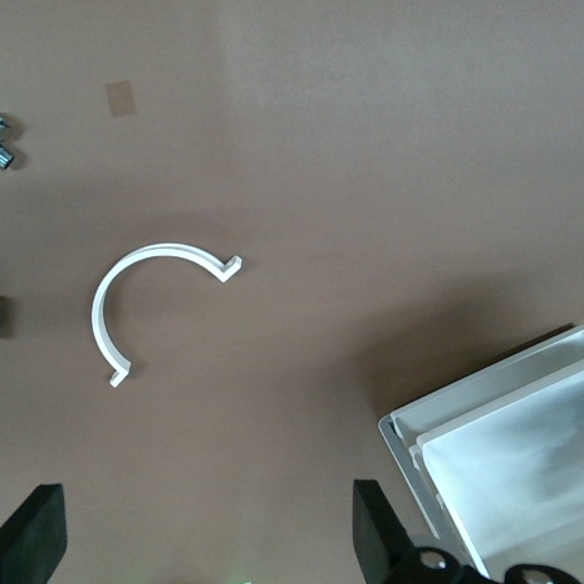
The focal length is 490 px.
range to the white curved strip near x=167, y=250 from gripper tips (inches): 14.2
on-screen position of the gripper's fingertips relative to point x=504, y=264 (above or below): below
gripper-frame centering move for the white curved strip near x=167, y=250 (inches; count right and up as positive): -2.6, 3.6
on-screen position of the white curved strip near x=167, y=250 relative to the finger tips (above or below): above
